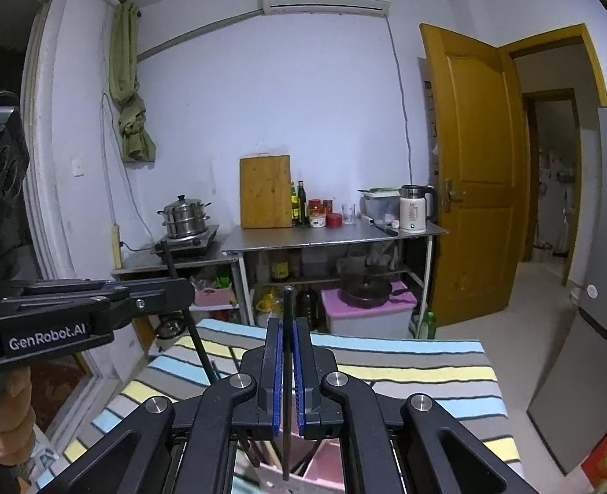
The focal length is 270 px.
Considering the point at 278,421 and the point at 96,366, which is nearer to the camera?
the point at 278,421

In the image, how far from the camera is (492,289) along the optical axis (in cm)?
159.8

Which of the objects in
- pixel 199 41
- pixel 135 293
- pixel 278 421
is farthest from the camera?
pixel 199 41

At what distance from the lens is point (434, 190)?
1.256 m

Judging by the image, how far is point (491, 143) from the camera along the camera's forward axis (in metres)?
1.293

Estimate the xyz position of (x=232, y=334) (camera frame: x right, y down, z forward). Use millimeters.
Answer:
(-179, 221, 648)

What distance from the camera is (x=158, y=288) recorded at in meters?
0.133

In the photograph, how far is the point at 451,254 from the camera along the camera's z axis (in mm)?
1467

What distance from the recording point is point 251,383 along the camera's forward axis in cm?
7.3

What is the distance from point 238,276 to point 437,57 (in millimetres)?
1657

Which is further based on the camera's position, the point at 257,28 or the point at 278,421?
the point at 257,28

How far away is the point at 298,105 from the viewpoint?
1510 mm

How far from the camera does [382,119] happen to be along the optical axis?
5.095ft

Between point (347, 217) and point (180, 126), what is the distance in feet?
3.962

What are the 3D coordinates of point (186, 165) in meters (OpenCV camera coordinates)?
(-0.731, -0.523, 1.555)

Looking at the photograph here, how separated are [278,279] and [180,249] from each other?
627 mm

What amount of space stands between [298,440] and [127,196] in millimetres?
1669

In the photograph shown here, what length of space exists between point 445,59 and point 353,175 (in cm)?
97.8

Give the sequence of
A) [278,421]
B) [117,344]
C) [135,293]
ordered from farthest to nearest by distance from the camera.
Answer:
[117,344] > [135,293] > [278,421]

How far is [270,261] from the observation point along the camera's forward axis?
5.295 ft

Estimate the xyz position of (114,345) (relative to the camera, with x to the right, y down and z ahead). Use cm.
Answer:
(-102.1, 52.7, 114.2)

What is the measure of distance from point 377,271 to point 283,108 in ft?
3.770
